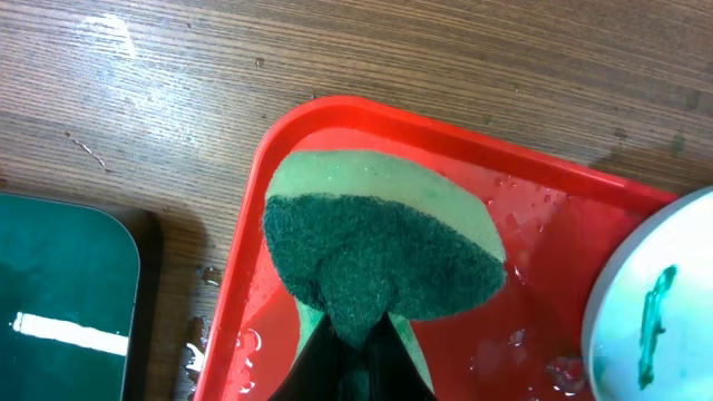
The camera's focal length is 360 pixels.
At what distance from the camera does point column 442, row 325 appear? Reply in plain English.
8.8 inches or so.
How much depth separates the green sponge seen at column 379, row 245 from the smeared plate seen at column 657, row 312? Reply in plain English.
Approximately 5.5 inches.
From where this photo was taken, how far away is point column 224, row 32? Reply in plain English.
Approximately 7.7 inches.
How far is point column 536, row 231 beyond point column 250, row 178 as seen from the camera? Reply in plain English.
1.2 inches farther.
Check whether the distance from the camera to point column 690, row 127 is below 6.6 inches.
No
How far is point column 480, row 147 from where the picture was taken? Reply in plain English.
Around 7.8 inches.
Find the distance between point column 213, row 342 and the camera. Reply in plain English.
7.9 inches from the camera.
